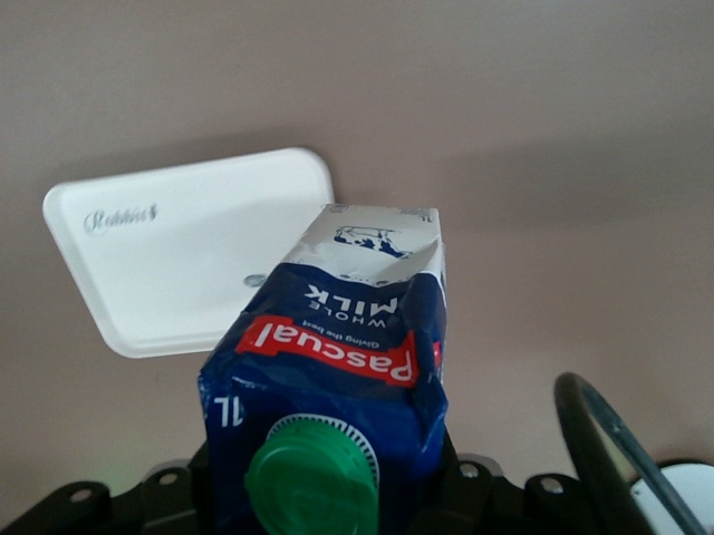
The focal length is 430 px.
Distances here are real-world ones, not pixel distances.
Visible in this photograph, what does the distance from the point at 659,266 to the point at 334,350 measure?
1.568 ft

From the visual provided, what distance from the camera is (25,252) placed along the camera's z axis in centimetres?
48.7

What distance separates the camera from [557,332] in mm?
508

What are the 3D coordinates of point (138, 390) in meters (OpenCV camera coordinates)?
(-0.294, 0.162, 0.570)

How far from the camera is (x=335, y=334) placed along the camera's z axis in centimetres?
13.5

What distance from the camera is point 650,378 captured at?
1.748 ft

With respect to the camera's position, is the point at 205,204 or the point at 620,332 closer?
the point at 205,204

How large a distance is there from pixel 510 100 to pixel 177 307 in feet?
1.385

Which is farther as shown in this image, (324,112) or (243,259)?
(243,259)

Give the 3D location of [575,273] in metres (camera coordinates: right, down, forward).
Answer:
(0.238, 0.005, 0.474)

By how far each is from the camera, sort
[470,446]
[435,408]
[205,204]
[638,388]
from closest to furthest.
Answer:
[435,408]
[205,204]
[638,388]
[470,446]

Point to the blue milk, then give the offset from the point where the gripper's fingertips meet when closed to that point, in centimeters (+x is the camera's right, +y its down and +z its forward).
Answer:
[334,357], offset (0.3, -3.5, -4.0)

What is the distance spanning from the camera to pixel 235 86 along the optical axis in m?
0.403

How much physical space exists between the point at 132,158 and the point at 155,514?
16.69 inches

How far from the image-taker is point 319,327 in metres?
0.138

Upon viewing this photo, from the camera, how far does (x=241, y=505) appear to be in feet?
0.372

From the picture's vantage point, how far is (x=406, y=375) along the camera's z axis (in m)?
0.120

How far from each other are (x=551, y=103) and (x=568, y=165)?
6.4 centimetres
